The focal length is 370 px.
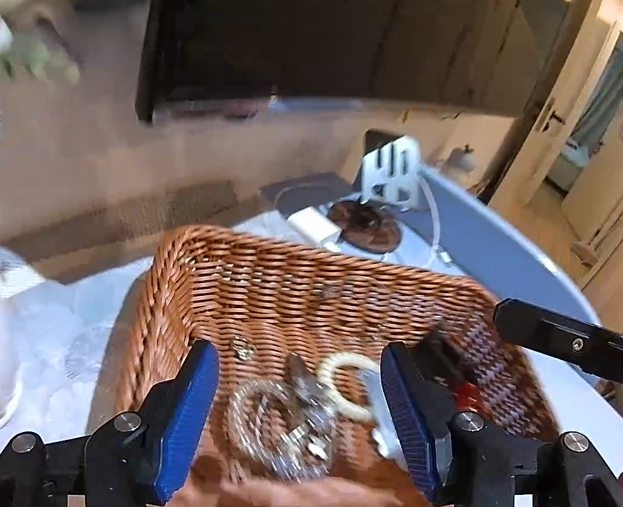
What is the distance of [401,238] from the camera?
0.447m

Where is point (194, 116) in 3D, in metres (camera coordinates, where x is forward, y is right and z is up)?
(0.175, -0.059, 0.070)

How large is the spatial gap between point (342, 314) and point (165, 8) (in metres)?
0.247

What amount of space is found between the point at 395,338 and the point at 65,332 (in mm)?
264

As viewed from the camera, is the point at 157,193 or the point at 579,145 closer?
the point at 157,193

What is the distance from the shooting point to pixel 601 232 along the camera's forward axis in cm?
276.0

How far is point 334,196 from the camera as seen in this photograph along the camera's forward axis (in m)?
0.487

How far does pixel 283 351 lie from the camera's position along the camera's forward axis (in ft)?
0.858

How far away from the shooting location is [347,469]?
205 mm

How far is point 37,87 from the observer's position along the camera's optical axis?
0.586ft

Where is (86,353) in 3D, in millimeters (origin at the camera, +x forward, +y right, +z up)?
(216, -154, -69)

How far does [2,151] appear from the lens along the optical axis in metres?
0.184

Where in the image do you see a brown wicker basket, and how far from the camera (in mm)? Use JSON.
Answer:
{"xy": [287, 286], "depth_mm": 282}

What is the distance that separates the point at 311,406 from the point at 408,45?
27.9 centimetres

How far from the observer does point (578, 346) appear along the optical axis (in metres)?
0.127

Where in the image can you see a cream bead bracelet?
(347, 380)

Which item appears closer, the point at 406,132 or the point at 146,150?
the point at 146,150

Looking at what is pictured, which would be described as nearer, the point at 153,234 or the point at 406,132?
the point at 153,234

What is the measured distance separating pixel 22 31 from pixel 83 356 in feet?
0.705
